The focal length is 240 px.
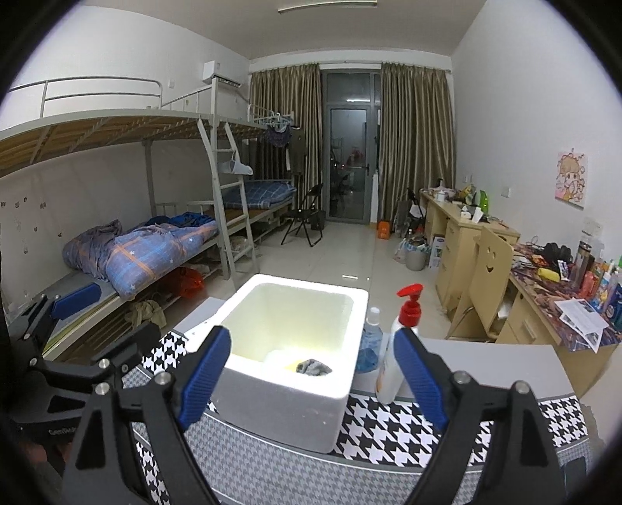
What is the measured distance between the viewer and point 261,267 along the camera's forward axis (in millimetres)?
2414

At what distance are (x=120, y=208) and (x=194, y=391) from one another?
99.58 inches

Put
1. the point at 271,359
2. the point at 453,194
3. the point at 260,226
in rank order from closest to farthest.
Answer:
the point at 271,359 → the point at 453,194 → the point at 260,226

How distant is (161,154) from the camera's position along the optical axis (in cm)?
207.0

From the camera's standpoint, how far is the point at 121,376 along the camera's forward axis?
0.086m

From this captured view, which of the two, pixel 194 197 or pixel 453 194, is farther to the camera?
pixel 194 197

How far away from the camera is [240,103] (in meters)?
3.172

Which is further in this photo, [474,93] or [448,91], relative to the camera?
[448,91]

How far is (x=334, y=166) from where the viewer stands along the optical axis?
3645 millimetres

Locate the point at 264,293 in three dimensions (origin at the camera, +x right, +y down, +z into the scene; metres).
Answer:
(-0.070, 0.043, 0.345)

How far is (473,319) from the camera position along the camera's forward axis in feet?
3.982

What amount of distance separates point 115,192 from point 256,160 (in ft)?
8.337

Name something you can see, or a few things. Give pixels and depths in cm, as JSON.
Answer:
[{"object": "white pump bottle", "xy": [389, 377], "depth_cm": 29.1}, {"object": "white foam box", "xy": [287, 392], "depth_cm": 18.7}, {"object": "small grey crumpled cloth", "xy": [314, 367], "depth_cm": 28.2}, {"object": "desk", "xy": [392, 426], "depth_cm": 27.5}]

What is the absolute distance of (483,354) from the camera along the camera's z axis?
37.7 centimetres

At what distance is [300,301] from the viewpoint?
0.341m

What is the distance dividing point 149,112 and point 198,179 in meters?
1.855

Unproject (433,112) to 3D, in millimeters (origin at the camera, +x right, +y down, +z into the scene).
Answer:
(1814, -2274, 2670)

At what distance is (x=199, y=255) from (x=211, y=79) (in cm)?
242.8
